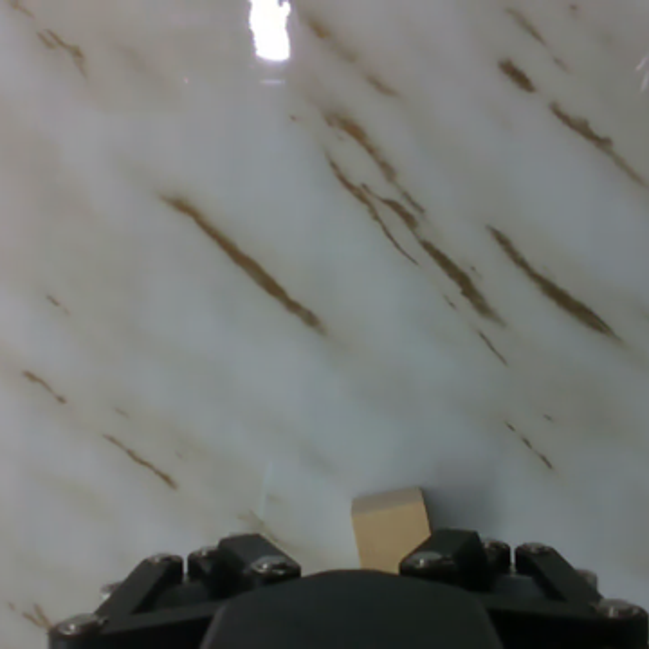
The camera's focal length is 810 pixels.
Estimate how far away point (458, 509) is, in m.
0.349
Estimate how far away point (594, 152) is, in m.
0.348
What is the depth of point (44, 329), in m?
0.351
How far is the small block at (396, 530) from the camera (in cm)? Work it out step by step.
Real size: about 2.9 cm
Edges: (355, 539), (428, 524)
Size in the image = sqrt((428 - 355)^2 + (539 - 524)^2) = 75 px
Depth = focal length * real size / size in the image = 810 * 2.9 / 75 = 31.3 cm
